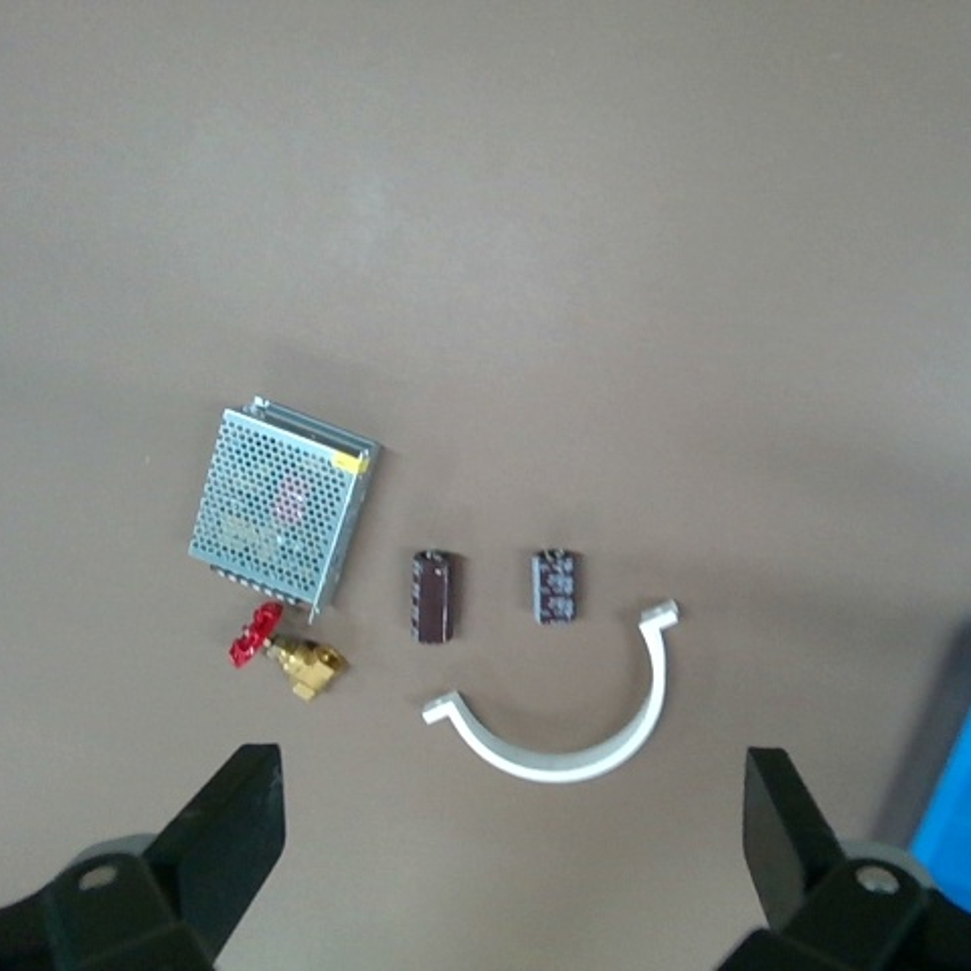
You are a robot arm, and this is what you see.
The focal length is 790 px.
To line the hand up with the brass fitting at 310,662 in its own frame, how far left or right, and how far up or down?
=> Left 17.5 centimetres and down 9.6 centimetres.
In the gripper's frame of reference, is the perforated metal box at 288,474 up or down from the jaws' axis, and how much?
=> Up 4.3 centimetres.
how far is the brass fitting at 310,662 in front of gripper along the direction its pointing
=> Approx. 40.0 centimetres.
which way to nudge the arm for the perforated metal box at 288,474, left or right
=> Left.
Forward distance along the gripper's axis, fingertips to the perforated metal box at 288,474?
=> Approx. 36.8 centimetres.
